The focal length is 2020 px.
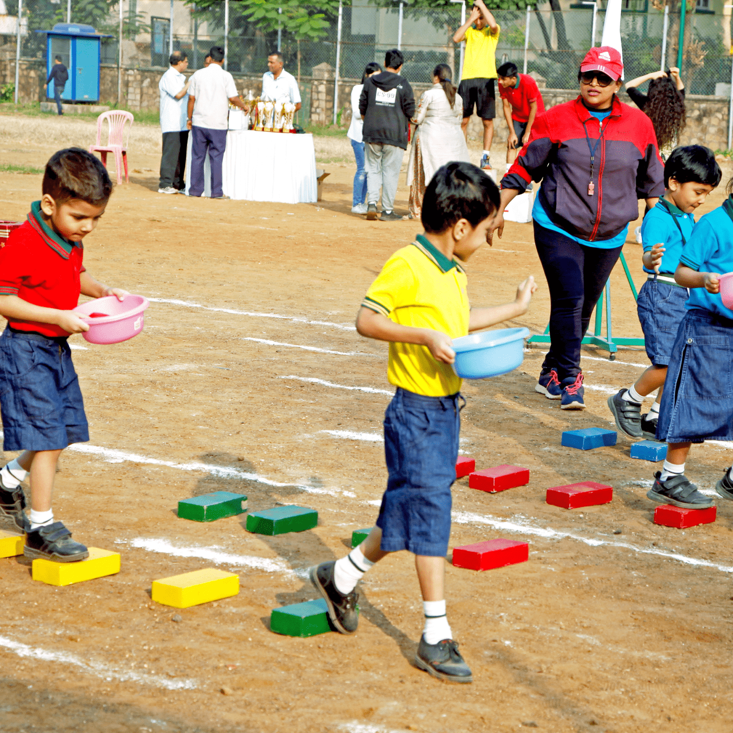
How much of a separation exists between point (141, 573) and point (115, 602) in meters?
0.56

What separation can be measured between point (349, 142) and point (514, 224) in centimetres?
2250

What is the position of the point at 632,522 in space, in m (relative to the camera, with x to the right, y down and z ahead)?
(1.29, 0.76, 9.81)

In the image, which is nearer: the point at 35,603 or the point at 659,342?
the point at 35,603

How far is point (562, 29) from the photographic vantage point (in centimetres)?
5483

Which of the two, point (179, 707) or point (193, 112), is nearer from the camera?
point (179, 707)

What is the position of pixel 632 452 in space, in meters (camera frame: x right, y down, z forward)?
(1.58, 0.51, 11.98)

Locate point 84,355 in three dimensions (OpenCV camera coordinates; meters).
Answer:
(-2.11, -0.08, 15.06)

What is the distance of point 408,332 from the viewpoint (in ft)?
21.0

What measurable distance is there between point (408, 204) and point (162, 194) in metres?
4.50

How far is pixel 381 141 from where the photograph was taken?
2997 cm

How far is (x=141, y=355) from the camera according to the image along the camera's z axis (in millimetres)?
15142

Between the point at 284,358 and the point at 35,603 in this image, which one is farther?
the point at 284,358

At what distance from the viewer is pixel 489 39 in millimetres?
29937

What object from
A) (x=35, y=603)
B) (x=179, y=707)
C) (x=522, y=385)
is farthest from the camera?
(x=522, y=385)

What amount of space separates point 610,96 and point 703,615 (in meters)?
6.05

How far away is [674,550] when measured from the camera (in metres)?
9.11

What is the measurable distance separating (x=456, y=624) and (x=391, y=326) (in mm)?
1419

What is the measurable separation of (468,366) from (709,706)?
130 cm

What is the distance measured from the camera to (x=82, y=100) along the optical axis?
66566mm

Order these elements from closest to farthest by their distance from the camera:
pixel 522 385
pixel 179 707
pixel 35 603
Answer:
pixel 179 707 < pixel 35 603 < pixel 522 385

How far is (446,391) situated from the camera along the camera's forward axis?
6771 mm

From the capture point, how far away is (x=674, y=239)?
1192cm
